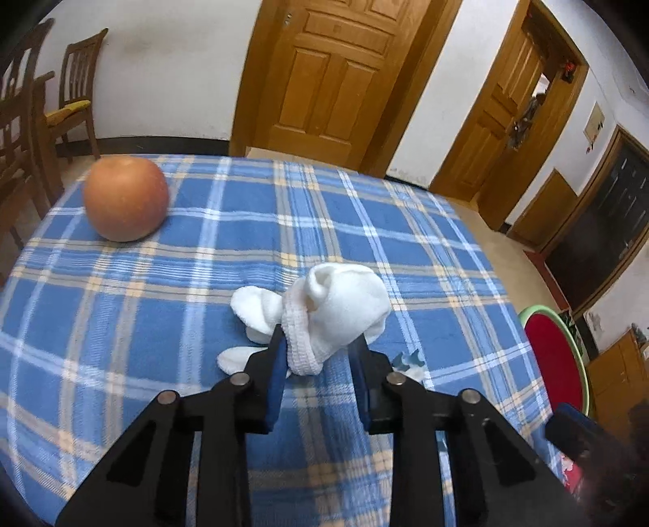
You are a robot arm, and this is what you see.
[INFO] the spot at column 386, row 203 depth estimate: 295 millimeters
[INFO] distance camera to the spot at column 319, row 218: 236 millimeters
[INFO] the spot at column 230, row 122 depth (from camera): 1161 millimeters
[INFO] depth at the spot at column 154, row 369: 110 millimeters
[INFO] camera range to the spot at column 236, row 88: 1013 millimeters
